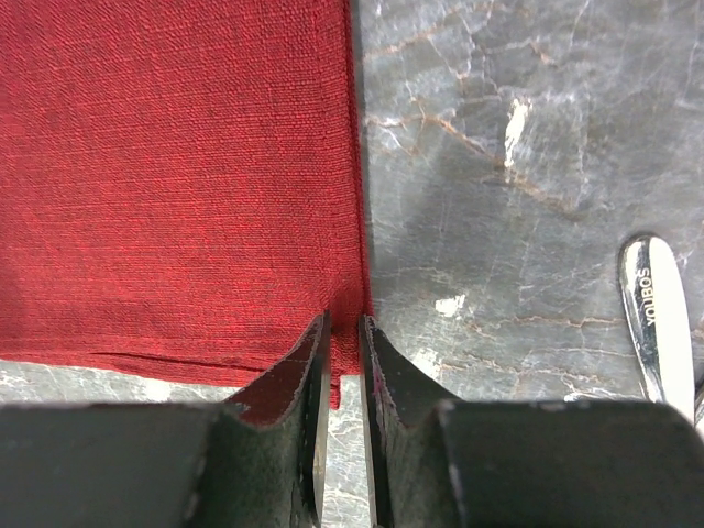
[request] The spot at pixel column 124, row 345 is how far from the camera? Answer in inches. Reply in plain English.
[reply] Measured from the camera, the spot at pixel column 124, row 345 is 7.3in away.
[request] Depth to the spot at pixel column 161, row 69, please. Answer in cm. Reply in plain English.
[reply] The range from the camera to the spot at pixel column 161, row 69 is 12.7cm.
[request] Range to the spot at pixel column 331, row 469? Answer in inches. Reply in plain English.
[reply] Relative to the camera, the spot at pixel column 331, row 469 sits at a depth of 8.0in.
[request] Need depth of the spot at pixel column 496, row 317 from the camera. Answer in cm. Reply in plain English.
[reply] The range from the camera to the spot at pixel column 496, row 317 is 14.6cm.
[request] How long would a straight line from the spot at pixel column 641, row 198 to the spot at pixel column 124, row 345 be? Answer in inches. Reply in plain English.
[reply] The segment joining the spot at pixel column 641, row 198 and the spot at pixel column 124, row 345 has a length of 7.8in.
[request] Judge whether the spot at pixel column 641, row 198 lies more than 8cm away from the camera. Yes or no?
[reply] yes
